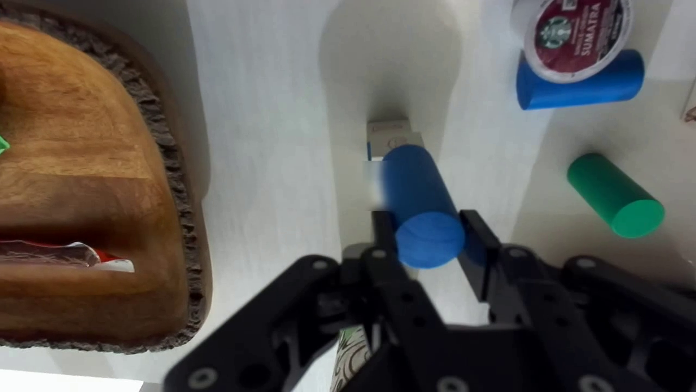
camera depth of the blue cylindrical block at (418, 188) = 6.6 inches
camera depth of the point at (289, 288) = 4.3 inches
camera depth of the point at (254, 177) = 11.5 inches
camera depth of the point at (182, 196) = 9.3 inches
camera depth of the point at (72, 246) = 11.3 inches
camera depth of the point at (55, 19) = 7.3 inches
